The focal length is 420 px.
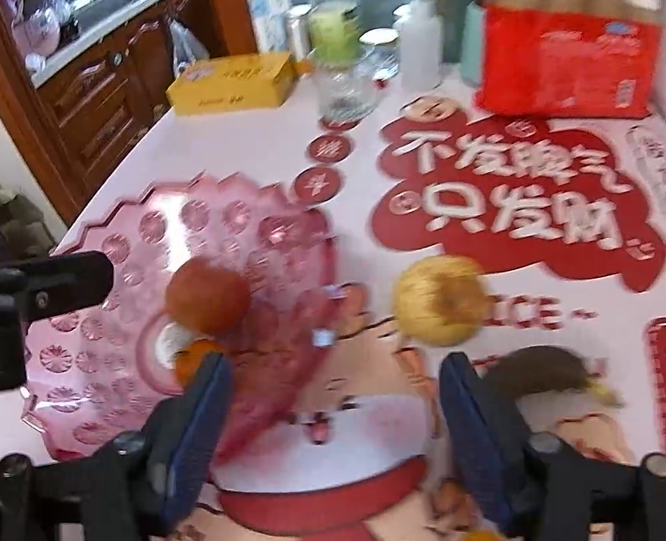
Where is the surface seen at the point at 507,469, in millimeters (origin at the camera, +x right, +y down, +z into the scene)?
(35, 41, 73)

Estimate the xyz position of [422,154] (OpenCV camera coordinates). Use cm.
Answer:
(10.4, -13.4, 46.7)

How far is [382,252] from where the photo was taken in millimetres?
382

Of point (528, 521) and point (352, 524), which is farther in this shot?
point (352, 524)

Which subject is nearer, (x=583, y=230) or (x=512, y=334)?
(x=512, y=334)

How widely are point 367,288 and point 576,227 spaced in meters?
0.224

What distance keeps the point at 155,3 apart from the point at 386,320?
180.5 cm

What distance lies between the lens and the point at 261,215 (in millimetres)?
357

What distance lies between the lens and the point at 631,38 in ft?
1.276

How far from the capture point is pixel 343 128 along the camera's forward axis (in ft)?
1.705

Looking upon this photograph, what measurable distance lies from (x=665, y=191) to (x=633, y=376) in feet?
0.892

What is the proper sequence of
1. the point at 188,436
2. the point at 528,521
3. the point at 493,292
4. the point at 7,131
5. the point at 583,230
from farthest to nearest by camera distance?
the point at 7,131, the point at 583,230, the point at 493,292, the point at 188,436, the point at 528,521

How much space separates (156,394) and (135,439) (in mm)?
258

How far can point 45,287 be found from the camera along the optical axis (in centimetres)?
10.1

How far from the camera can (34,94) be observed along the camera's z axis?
0.908m

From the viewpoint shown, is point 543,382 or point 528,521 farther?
point 543,382

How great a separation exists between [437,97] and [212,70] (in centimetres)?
35.1

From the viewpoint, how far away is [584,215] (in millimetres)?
382

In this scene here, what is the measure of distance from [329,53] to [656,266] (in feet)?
1.676

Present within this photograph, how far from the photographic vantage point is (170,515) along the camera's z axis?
0.068 metres

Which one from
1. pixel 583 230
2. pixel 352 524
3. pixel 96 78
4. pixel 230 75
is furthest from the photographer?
pixel 96 78

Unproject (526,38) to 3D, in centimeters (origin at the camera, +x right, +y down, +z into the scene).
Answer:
(23.4, -27.7, 41.1)

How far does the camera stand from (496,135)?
479 mm
